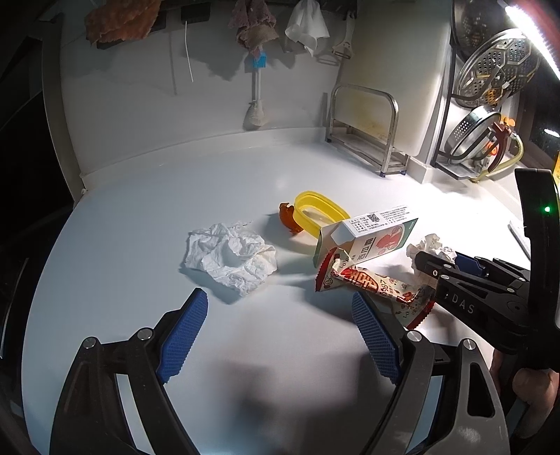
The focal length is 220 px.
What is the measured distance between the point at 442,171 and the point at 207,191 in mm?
508

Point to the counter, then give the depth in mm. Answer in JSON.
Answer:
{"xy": [139, 227], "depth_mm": 263}

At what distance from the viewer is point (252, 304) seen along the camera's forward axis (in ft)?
0.613

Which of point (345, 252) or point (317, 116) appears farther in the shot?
point (317, 116)

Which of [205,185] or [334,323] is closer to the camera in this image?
[334,323]

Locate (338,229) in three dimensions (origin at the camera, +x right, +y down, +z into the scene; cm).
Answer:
(5.4, -0.5, 19.3)

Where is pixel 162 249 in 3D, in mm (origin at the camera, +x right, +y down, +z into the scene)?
(-144, 19, 234)

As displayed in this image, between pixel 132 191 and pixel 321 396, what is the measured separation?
44.0cm

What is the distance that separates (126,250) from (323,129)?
0.522 metres

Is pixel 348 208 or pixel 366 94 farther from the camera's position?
pixel 366 94

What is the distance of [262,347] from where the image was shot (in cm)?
15.6

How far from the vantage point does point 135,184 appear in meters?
0.363

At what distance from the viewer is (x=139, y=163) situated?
399 millimetres

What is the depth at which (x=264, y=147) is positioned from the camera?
0.486 metres

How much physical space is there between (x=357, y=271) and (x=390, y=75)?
39.1cm

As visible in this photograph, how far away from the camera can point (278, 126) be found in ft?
1.583

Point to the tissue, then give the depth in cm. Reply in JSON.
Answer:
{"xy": [229, 259], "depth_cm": 20.6}

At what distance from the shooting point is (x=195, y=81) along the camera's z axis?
34.5cm

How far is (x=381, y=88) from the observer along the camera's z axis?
321mm
